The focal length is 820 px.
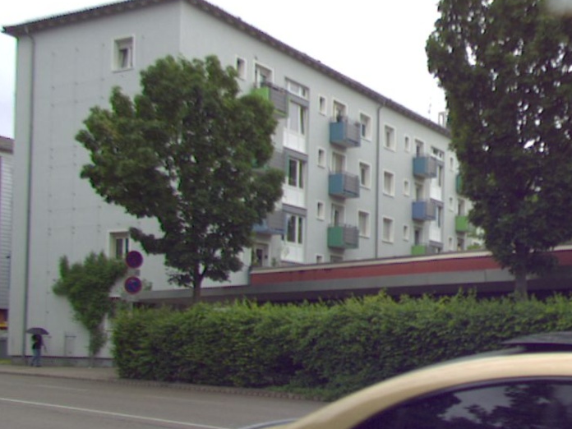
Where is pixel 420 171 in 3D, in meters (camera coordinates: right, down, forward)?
(8.55, -2.73, 52.07)

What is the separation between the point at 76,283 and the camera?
127 ft

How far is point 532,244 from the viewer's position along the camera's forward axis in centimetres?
1700

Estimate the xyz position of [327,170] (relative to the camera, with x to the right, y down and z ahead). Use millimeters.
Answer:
(2327, -2306, 44976)

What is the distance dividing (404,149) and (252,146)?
1031 inches

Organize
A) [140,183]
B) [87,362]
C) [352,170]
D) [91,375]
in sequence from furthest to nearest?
[352,170] → [87,362] → [91,375] → [140,183]

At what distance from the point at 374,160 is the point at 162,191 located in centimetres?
2432

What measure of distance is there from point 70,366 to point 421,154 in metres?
26.1

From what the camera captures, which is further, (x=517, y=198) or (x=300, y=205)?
(x=300, y=205)

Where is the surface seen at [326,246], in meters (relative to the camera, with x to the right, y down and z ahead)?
(2.25, 1.65, 44.36)

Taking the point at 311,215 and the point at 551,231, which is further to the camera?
the point at 311,215

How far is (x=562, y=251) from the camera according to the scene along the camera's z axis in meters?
20.8

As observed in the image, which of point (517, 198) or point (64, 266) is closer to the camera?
point (517, 198)

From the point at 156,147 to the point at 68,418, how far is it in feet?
44.4

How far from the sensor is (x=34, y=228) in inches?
1616

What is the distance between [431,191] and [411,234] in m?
4.51

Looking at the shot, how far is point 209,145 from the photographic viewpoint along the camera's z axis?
87.0 ft

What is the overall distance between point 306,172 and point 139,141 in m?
18.1

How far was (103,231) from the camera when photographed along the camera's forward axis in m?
38.3

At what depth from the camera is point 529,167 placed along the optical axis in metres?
16.6

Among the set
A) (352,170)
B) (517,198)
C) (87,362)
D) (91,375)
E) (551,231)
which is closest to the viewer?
(551,231)

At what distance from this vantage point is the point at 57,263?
3987 cm

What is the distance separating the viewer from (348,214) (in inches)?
1824
